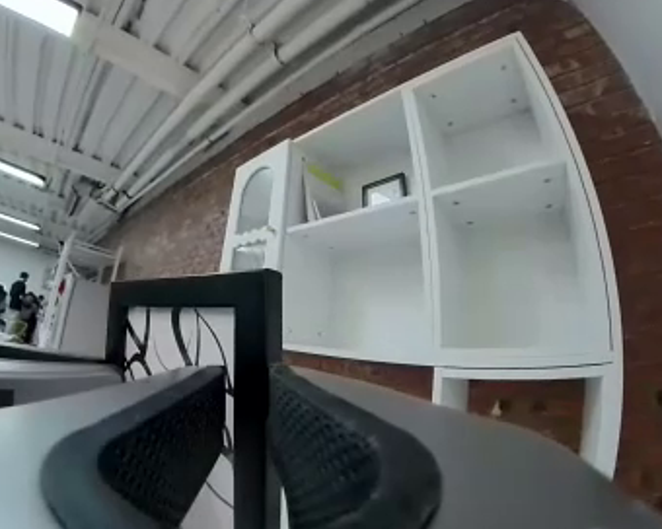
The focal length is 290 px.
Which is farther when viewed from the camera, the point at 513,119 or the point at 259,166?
the point at 259,166

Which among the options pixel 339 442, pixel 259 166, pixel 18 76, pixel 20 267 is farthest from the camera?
pixel 20 267

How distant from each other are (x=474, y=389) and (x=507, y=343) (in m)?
0.152

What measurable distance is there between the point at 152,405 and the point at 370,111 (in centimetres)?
86.3

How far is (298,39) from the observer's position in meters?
1.100

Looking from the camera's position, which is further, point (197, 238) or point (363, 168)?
point (197, 238)

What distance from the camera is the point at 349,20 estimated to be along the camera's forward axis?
103.9 centimetres

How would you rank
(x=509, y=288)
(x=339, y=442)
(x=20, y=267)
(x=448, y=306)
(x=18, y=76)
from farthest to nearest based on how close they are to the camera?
(x=20, y=267) → (x=18, y=76) → (x=509, y=288) → (x=448, y=306) → (x=339, y=442)

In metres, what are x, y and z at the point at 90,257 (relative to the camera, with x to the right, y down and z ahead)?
(-2.819, 0.008, 2.756)

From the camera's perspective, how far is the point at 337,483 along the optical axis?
0.077m

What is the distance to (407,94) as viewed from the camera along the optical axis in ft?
2.249

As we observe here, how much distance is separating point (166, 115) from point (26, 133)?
1.884 meters

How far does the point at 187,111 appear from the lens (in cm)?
149.4

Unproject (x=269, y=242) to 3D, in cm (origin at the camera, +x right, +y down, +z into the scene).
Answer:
(-17.7, -6.4, 84.9)

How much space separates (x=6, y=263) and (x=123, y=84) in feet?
16.229

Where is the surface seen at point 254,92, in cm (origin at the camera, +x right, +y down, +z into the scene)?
(-39.6, -97.1, 144.1)

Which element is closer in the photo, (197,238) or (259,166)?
(259,166)

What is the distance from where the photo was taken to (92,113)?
1823 mm

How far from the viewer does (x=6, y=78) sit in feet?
3.855

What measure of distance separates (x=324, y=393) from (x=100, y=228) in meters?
4.998

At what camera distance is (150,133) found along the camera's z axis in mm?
2152

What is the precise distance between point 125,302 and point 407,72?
1.314 meters

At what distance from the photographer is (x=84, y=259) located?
2.777 m
